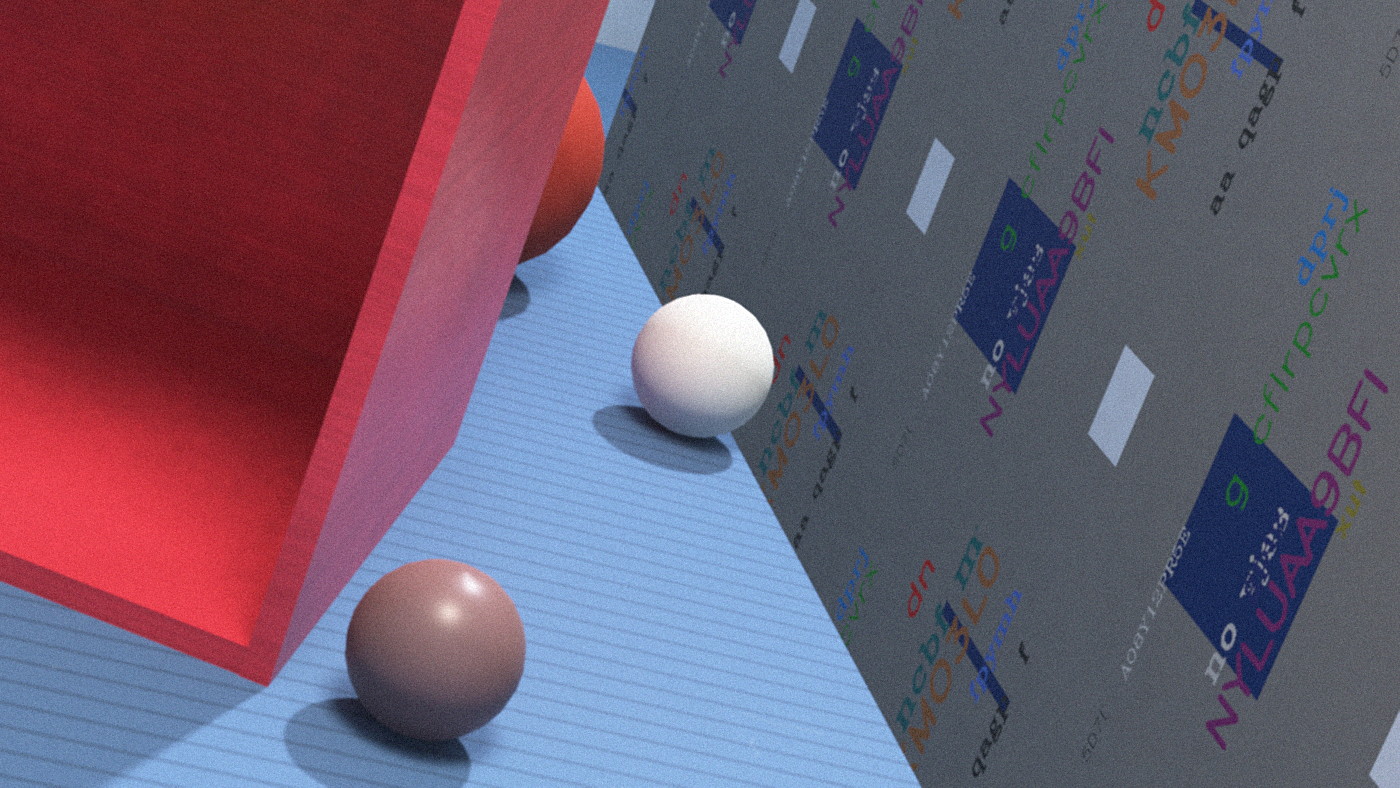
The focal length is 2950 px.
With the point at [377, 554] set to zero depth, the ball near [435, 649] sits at -100 millimetres.
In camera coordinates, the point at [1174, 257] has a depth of 1262 millimetres.
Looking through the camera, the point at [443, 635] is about 572 millimetres away.
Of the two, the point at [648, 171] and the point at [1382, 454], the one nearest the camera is the point at [1382, 454].
